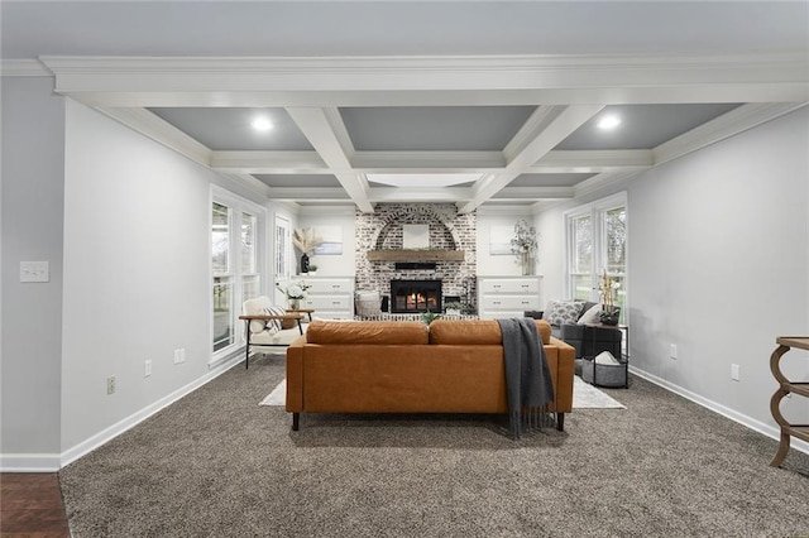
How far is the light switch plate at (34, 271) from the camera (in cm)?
243.9
